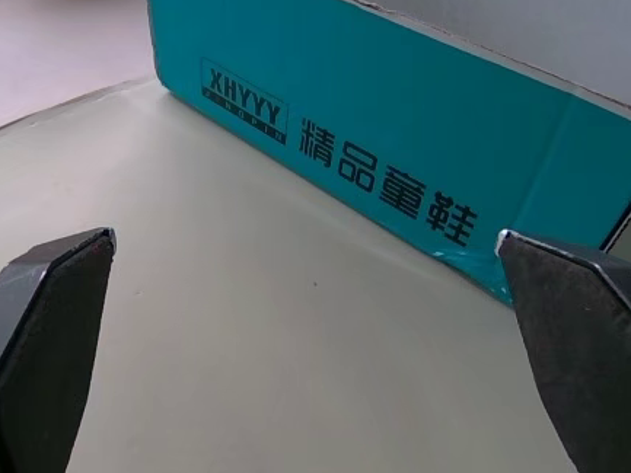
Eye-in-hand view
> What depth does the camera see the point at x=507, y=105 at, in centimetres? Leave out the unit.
18.2
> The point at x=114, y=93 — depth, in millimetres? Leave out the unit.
304
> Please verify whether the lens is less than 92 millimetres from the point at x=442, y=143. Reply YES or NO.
NO
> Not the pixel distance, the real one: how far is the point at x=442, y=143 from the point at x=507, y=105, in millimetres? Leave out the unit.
28
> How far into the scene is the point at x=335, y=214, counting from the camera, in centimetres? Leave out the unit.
25.3
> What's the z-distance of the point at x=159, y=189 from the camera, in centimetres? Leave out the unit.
25.7
